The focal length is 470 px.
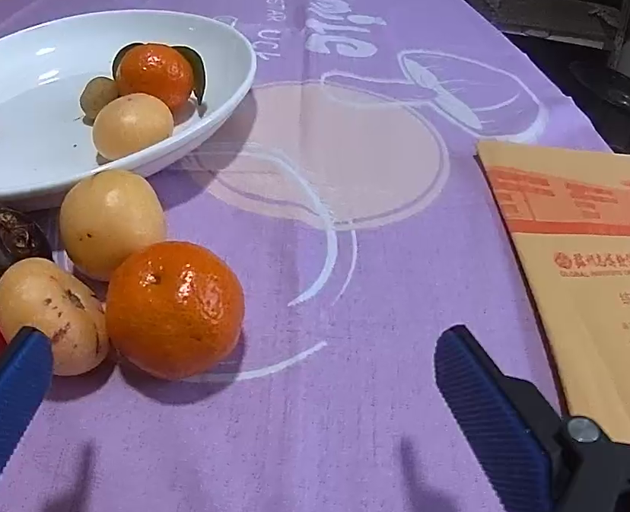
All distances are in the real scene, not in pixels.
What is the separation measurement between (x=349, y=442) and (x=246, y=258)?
9.6 centimetres

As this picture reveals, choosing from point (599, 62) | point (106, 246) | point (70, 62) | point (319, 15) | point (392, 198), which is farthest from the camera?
point (599, 62)

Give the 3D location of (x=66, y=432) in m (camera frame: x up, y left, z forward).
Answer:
(-0.066, 0.086, 0.142)

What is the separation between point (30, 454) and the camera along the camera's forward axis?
133 mm

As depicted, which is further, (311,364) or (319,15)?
(319,15)

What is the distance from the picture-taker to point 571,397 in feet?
0.53

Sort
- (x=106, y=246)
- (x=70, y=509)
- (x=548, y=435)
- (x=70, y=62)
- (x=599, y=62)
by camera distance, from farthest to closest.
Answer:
(x=599, y=62) > (x=70, y=62) > (x=106, y=246) > (x=70, y=509) > (x=548, y=435)

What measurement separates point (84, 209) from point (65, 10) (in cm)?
47.6

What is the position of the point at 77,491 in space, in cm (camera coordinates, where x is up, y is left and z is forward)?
(-8.2, 7.5, 12.8)

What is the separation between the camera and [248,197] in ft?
0.78

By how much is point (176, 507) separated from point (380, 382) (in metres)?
0.09

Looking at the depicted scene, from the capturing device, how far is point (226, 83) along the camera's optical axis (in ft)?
0.92

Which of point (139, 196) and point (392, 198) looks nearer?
point (139, 196)

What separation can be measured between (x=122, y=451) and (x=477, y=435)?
115mm

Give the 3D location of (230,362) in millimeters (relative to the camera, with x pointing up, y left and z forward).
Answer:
(-41, 31, 172)

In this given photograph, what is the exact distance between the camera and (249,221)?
227 millimetres

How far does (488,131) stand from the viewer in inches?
12.03

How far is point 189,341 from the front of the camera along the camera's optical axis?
142 mm

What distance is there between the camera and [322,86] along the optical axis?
1.091 feet

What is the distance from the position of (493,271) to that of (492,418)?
140 mm

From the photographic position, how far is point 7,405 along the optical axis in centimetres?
7.9

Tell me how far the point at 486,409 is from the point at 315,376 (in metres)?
0.09

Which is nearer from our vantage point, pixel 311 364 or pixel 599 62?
pixel 311 364
